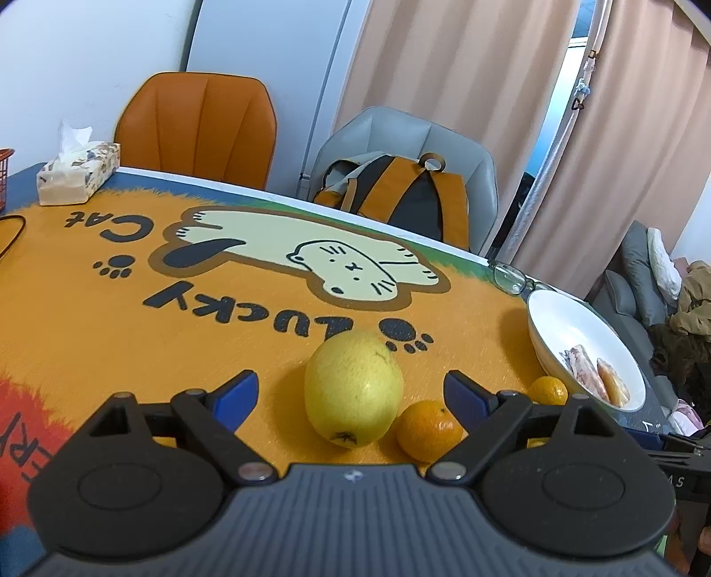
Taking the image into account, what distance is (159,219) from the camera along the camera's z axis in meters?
0.340

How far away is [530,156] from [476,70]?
1.644 ft

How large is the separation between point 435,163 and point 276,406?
69.0cm

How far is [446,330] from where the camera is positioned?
325 mm

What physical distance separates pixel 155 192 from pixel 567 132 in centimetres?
168.6

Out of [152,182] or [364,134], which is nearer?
[152,182]

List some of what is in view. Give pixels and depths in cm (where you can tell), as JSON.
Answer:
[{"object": "orange chair", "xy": [200, 128], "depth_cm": 80.7}, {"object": "yellow pear-shaped fruit", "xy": [353, 390], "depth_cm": 17.0}, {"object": "tissue box", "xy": [77, 173]}, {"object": "backpack", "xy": [400, 195], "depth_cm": 70.2}, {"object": "mandarin", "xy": [428, 428], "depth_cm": 18.6}]

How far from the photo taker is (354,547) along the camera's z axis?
41mm

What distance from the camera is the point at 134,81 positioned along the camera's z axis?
2.028ft

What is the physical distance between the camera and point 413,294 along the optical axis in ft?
1.189

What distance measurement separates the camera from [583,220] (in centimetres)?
147.2

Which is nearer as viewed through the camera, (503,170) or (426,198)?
(426,198)

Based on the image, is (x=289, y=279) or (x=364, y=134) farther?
(x=364, y=134)

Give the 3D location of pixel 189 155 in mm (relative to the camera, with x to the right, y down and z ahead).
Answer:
(-483, -416, 826)

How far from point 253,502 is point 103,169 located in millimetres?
505

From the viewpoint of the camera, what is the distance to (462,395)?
123 mm

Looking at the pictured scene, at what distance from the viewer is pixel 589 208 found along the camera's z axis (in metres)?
1.425

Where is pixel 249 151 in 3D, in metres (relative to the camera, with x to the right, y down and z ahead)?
(-0.297, -0.416, 0.852)
